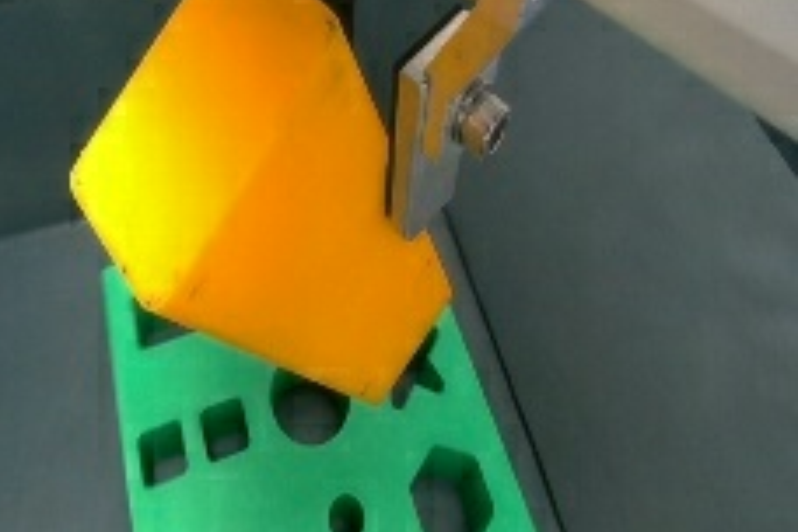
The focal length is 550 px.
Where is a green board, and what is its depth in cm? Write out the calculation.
Position in the image: (288, 530)
Endpoints: (131, 493), (503, 447)
Apparent span = √((503 - 131)² + (493 - 447)²) = 375 px
Physical span ≈ 23.3 cm
Depth = focal length · physical span / apparent span = 550 · 23.3 / 375 = 34.2 cm
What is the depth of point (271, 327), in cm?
15.2
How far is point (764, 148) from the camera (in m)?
0.335
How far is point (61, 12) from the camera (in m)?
0.372
